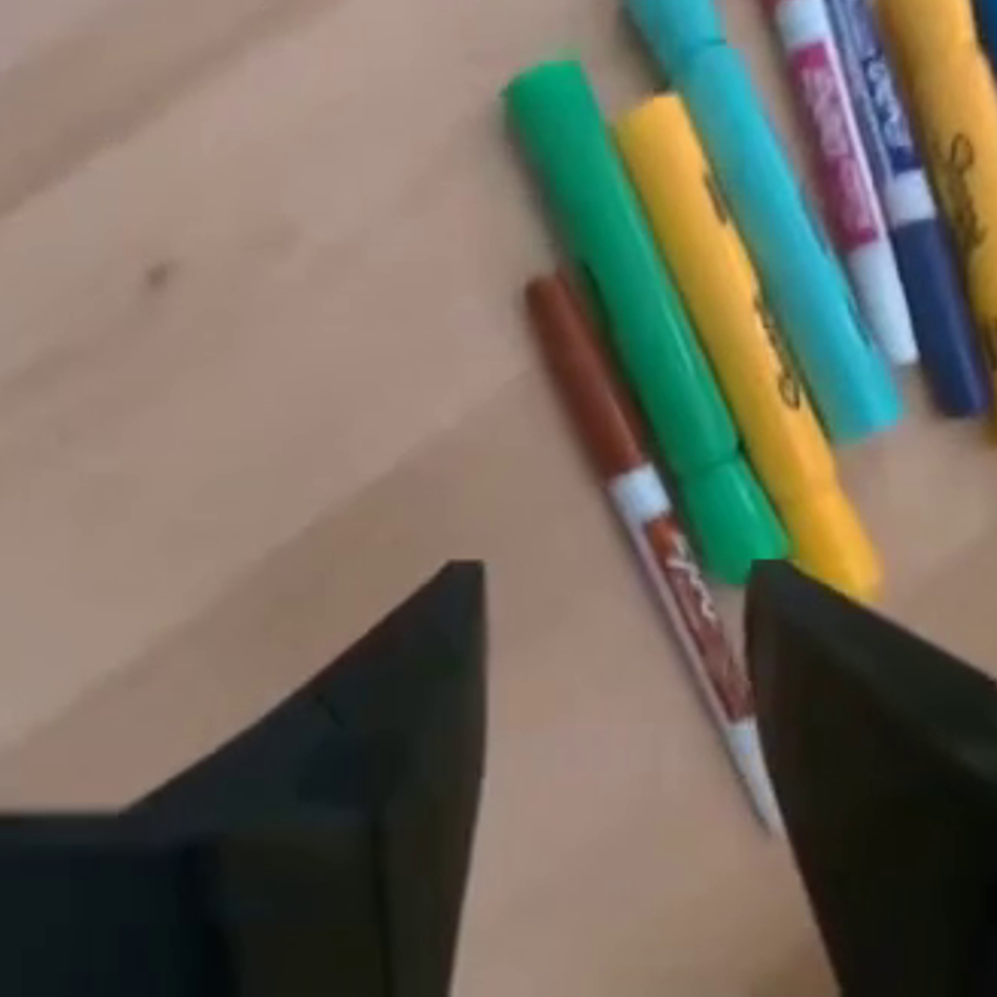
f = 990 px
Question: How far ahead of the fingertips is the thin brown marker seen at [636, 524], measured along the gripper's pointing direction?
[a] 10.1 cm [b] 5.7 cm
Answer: a

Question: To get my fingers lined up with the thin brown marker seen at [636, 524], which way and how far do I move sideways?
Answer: 1.8 cm right

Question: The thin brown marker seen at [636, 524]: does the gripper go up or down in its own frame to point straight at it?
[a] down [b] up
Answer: a

